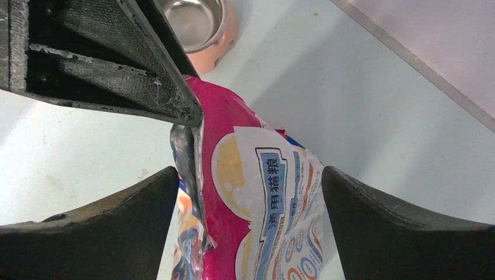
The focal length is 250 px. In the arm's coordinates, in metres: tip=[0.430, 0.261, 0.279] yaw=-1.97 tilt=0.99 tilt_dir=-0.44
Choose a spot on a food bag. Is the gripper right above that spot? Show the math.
Food bag: at (250, 200)
Spot straight below the gripper: (248, 170)
Offset right in the picture ≈ 0.001 m
Offset up in the picture ≈ -0.019 m
Picture right, in the arm's axes = (cos(yaw), sin(yaw)) = (cos(-1.97), sin(-1.97)) = (-0.389, -0.921)
Picture up, in the arm's axes = (-sin(yaw), cos(yaw)) = (0.921, -0.389)
Move = offset right · picture right + offset up · picture up = 0.001 · (-0.389, -0.921) + (-0.019) · (0.921, -0.389) = (-0.018, 0.006) m
New position = tip + move = (0.430, 0.261) + (-0.018, 0.006) = (0.412, 0.267) m
Length of the move = √((-0.018)² + 0.006²) = 0.019 m
Lined up (within 0.02 m)? 0.019 < 0.02, so yes
